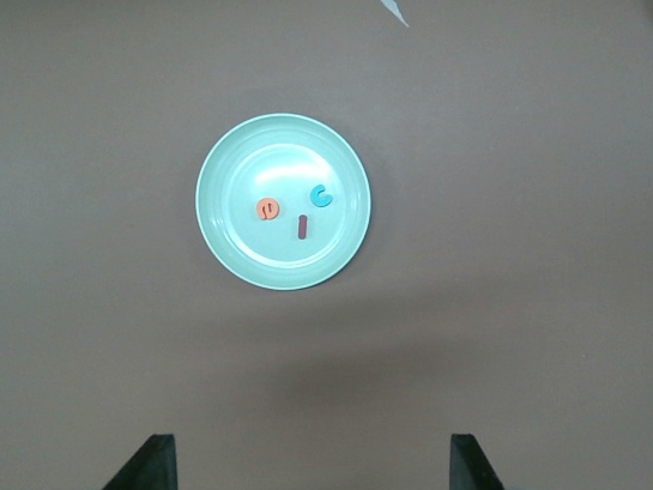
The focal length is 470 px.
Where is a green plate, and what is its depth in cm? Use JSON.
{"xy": [283, 186], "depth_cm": 54.0}
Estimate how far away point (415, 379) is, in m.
0.573
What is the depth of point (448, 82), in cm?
52.9
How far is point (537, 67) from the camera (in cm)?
52.7
